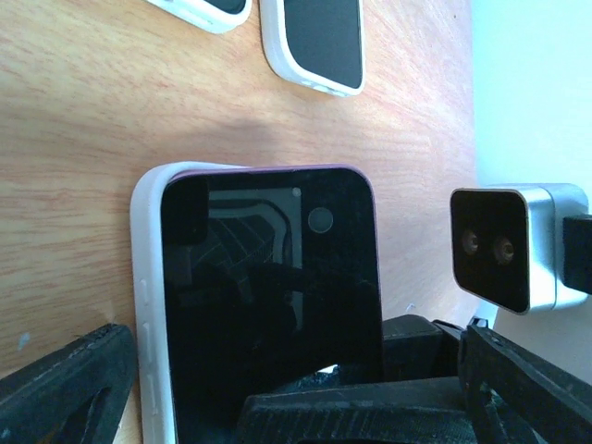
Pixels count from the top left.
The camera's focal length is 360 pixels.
Q: how far is the white plastic phone case seen at <200, 13> off the gripper centerline, left or right?
[a] left: 0.030 meters
[b] right: 0.030 meters
A: [a]
Q: How far ahead of your fingertips is the white plastic phone case seen at <200, 13>, counting only the way the gripper faces?
[a] 0.056 meters
[b] 0.083 meters
[c] 0.122 meters
A: [a]
